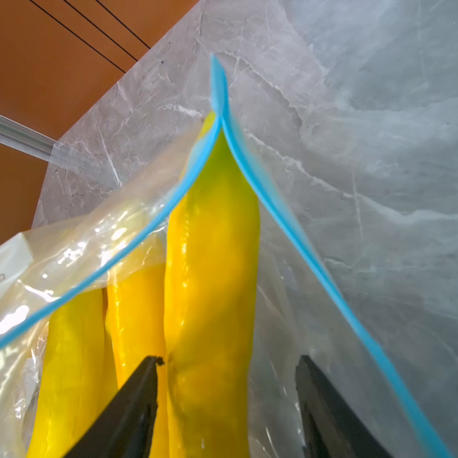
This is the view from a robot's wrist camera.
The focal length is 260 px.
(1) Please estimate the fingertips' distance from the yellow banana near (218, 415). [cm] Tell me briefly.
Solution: 1.5 cm away.
